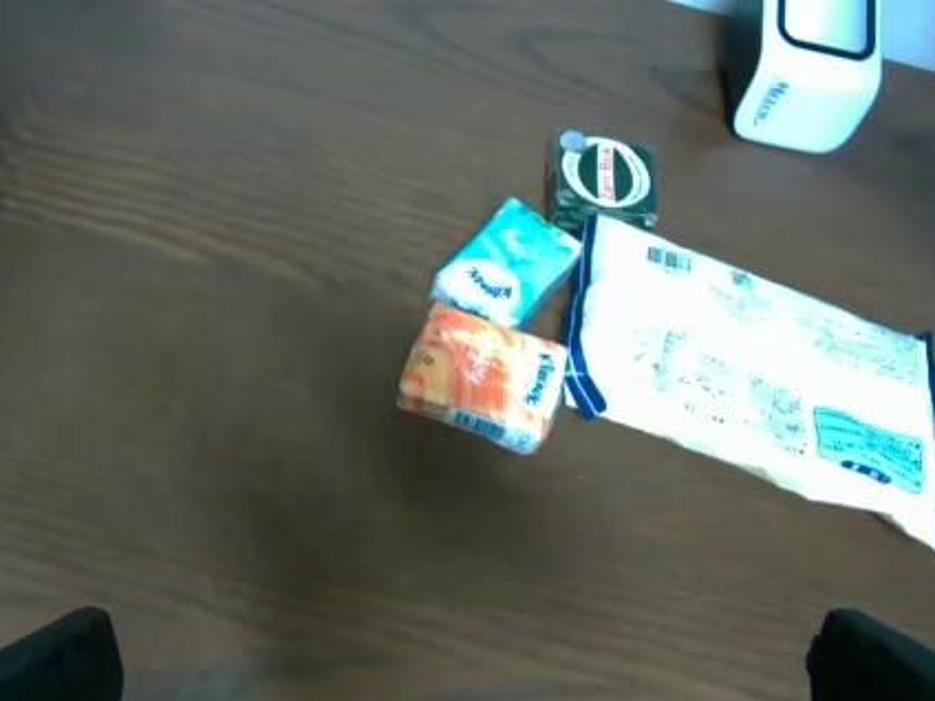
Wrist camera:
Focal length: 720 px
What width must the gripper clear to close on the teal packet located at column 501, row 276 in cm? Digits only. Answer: 4.9
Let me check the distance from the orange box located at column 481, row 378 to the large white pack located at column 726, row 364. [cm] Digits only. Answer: 12.5
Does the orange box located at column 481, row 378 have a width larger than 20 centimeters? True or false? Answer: False
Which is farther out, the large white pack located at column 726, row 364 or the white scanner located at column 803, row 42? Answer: white scanner
